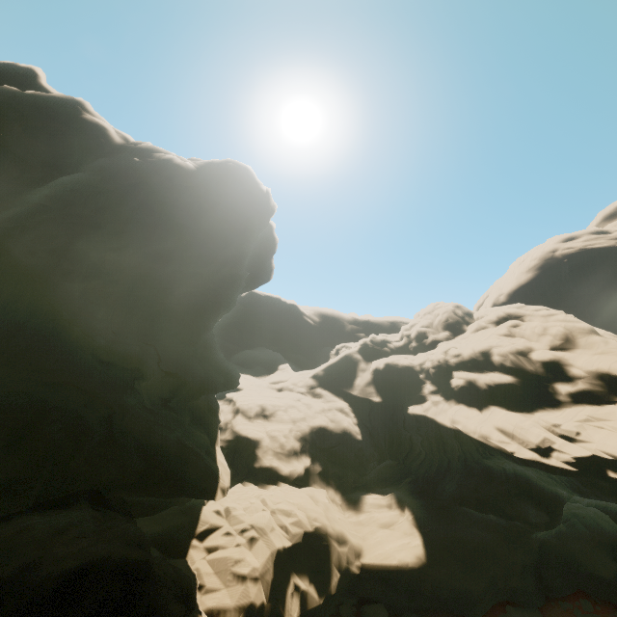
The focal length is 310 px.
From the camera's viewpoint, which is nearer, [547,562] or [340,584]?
[340,584]

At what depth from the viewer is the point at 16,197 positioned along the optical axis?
1731 cm

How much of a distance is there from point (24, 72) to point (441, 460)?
4847 cm

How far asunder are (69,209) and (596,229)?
94.4 meters

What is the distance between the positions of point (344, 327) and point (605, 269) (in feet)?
173

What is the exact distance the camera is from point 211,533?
57.9ft

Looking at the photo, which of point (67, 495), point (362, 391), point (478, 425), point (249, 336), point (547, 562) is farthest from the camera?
point (249, 336)

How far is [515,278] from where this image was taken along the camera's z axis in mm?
73375

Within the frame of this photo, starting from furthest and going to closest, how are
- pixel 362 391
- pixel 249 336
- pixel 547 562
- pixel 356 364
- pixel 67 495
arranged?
pixel 249 336 → pixel 356 364 → pixel 362 391 → pixel 547 562 → pixel 67 495

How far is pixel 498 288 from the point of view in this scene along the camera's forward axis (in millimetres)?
77938

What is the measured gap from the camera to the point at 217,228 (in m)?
20.8

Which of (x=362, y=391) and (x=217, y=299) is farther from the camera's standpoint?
(x=362, y=391)

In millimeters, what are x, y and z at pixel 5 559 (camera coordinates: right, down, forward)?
(-7985, 6614, 8125)

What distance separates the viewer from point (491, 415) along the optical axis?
23.8 metres

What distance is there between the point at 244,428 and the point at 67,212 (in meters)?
20.5

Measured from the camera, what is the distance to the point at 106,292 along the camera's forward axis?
16.9 meters

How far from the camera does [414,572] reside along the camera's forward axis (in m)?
21.0

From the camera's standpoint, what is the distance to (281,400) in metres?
34.1

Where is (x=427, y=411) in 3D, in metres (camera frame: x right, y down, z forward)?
(11.50, 9.92, 29.80)

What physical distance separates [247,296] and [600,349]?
47846 millimetres

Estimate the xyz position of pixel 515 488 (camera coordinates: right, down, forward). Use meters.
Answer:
(16.30, 14.17, 24.31)

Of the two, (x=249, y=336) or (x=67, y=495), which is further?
(x=249, y=336)

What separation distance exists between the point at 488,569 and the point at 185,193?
34.5 metres
